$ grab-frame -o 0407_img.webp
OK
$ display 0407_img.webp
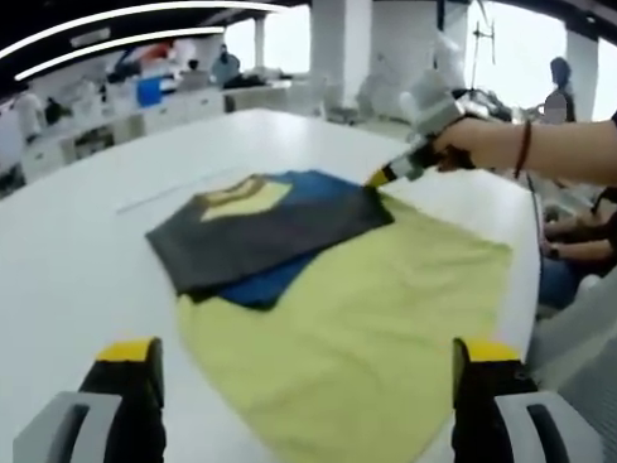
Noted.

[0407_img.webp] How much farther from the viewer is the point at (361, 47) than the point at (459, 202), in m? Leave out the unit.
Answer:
3.188
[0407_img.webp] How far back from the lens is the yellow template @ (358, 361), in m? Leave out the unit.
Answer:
0.195
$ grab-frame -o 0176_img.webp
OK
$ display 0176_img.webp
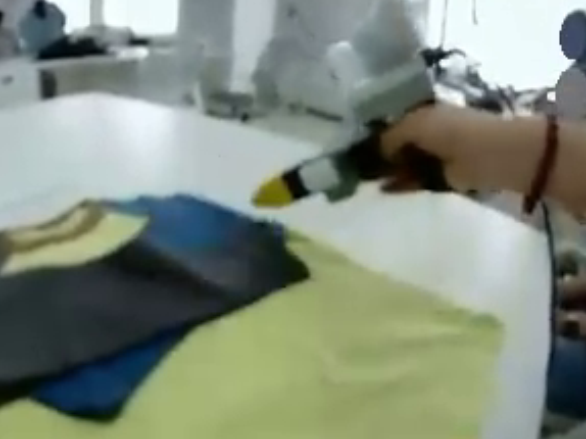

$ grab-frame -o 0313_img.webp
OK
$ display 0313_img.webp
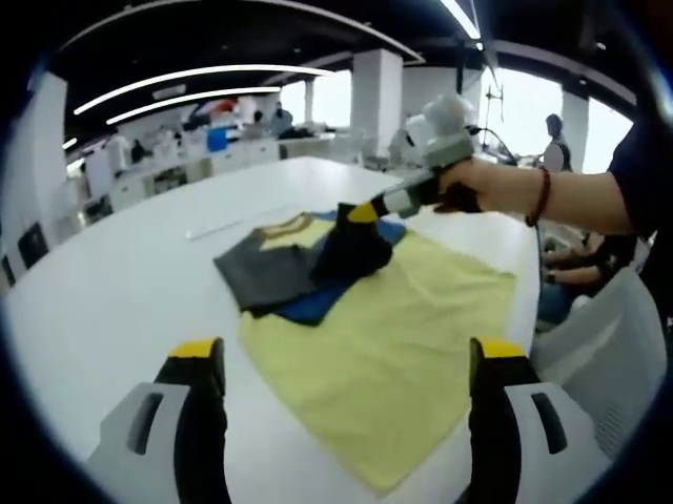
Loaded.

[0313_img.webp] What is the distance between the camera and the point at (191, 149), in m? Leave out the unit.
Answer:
1.744
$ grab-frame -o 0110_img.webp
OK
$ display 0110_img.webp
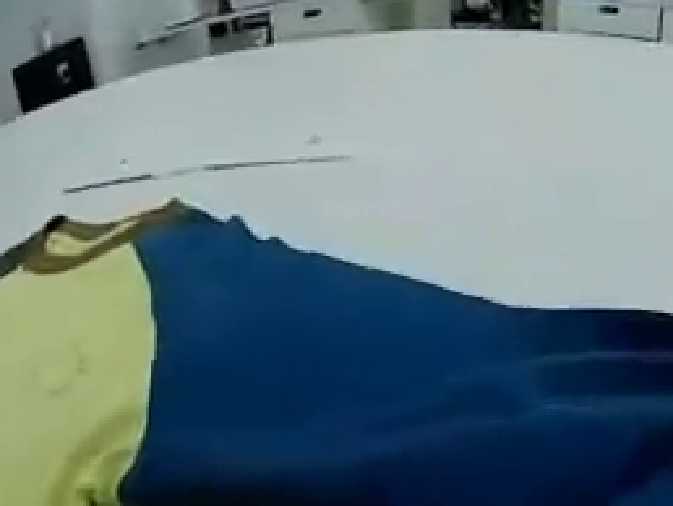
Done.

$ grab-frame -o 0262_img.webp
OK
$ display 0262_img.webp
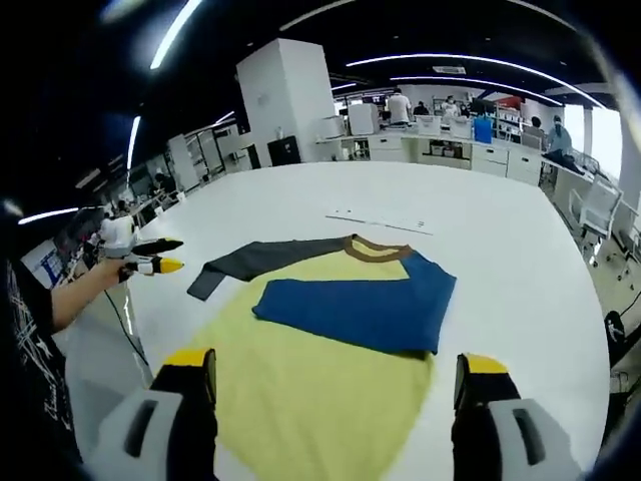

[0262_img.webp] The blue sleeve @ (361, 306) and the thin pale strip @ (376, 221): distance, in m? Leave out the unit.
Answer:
0.260
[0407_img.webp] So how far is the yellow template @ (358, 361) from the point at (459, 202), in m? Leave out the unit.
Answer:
0.361
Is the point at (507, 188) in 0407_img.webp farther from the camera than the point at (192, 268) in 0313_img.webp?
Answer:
yes
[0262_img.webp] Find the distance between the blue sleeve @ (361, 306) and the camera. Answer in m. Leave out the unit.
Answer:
0.306
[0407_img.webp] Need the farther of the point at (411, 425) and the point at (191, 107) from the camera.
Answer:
point at (191, 107)
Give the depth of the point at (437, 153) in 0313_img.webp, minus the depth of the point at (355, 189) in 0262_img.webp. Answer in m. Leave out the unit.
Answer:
-0.499
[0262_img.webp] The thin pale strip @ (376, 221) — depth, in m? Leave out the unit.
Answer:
0.502
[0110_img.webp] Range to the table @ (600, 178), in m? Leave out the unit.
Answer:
0.321
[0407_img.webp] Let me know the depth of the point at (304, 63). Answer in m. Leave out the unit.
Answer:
4.553
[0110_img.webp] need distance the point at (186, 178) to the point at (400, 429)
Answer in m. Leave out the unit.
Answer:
0.331
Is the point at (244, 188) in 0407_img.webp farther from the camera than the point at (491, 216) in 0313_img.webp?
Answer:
no
